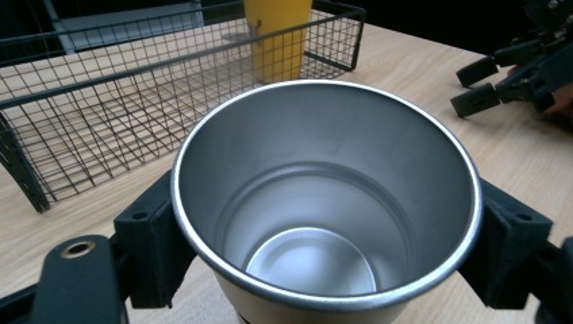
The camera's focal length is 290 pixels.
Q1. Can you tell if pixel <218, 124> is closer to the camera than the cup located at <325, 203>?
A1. Yes

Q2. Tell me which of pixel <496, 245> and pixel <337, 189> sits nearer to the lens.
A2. pixel <496, 245>

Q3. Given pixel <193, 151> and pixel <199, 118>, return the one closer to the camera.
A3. pixel <193, 151>

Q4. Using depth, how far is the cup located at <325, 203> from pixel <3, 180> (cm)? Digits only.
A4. 26.1

